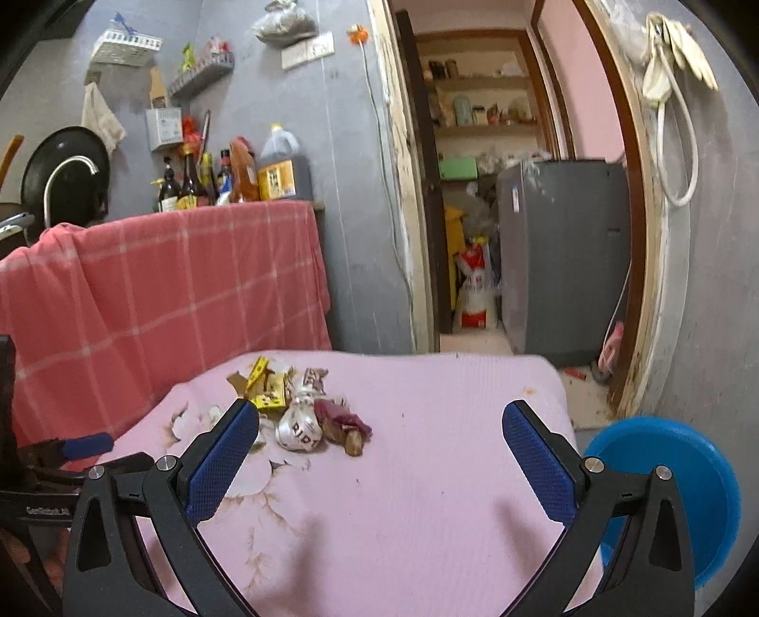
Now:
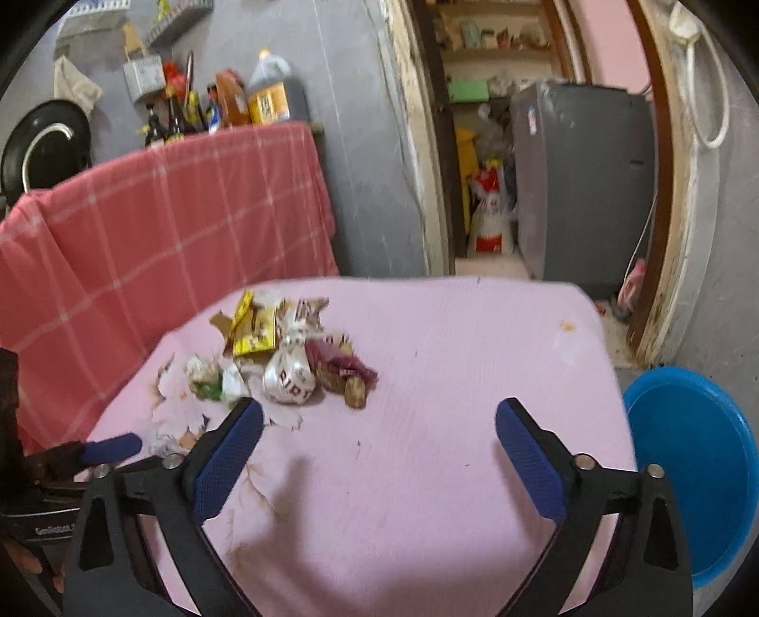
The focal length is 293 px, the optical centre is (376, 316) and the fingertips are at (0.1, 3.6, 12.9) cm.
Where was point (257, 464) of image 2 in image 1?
[273, 493]
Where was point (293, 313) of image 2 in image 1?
[300, 380]
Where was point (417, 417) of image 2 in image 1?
[406, 464]
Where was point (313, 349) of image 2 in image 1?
[321, 407]
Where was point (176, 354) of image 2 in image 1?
[190, 403]
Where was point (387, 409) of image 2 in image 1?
[380, 457]
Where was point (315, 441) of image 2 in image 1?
[321, 479]
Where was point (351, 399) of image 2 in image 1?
[351, 448]
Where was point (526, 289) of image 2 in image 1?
[497, 362]
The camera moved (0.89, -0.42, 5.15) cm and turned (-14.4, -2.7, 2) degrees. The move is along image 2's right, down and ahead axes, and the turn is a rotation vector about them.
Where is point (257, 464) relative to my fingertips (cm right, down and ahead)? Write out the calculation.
Same point in image 1: (273, 493)
Lens distortion: too large to triangulate
Depth ≈ 13.6 cm
Right of the camera ≈ -6.6 cm
Down from the camera ≈ 8.1 cm
Offset = (right, down, depth) − fingertips = (-6.6, 8.1, 13.6) − (0.1, 3.6, 12.9) = (-6.7, 4.5, 0.7) cm
Between the fingers? no
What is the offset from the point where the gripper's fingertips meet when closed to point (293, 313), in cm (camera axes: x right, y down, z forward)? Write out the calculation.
Same point in image 1: (300, 380)
Lens distortion: small
With the camera's turn undone = (300, 380) rotated by (14.4, 2.7, -2) degrees = (317, 307)
Shift in x = 317 − 293 = 24 px
Pixels from centre = 317 − 376 = -59 px
Depth = (focal length × move right − pixels from centre × move ahead) ÷ shift = (293 × 0.89 − (-59) × 5.15) ÷ 24 = (260.77 − (-303.85)) ÷ 24 = 564.62 ÷ 24 = 23.5 cm
Right of the camera ≈ -6.9 cm
Down from the camera ≈ -0.2 cm
Offset = (right, down, depth) − fingertips = (-6.9, -0.2, 23.5) − (0.1, 3.6, 12.9) = (-7.0, -3.8, 10.6) cm
Between the fingers? no
